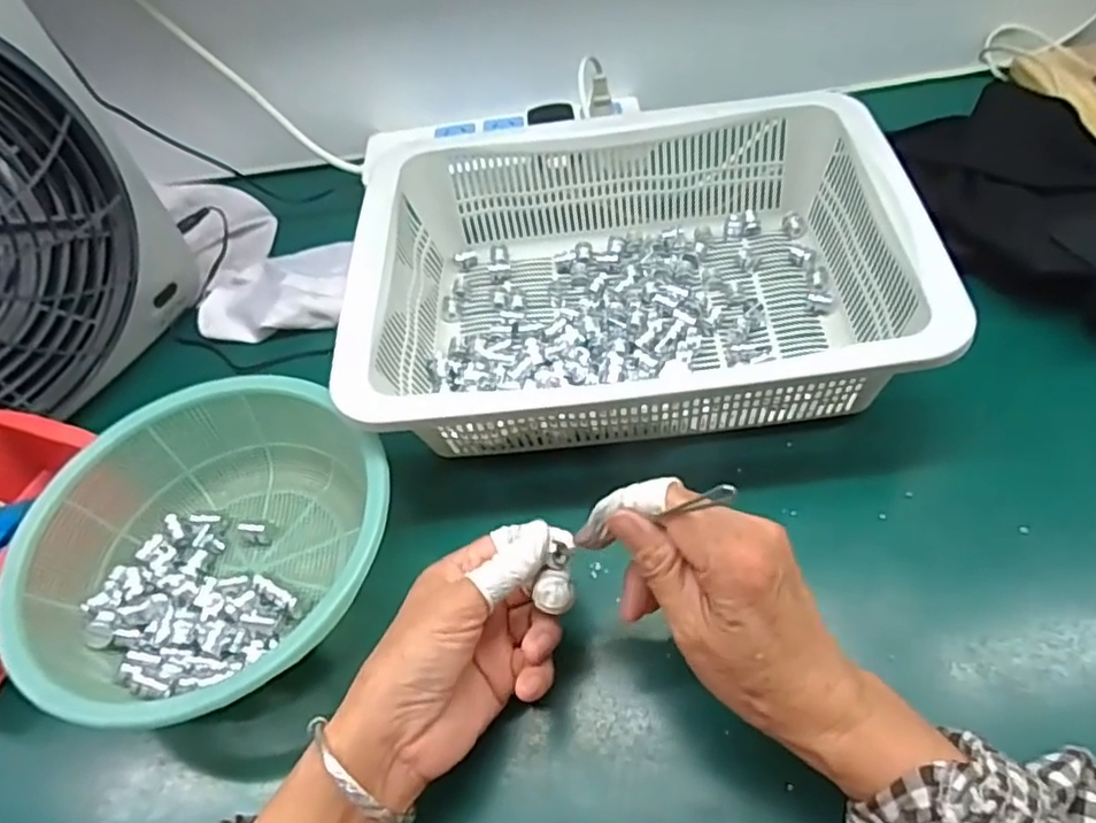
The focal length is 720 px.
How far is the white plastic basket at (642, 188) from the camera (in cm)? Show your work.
Edge pixels: (329, 377), (978, 318)
Real span ≈ 41.4 cm
Span in pixels = √((978 - 329)² + (377 - 318)²) = 652 px
Distance from the camera = focal length × real span / span in pixels = 720 × 41.4 / 652 = 45.7 cm
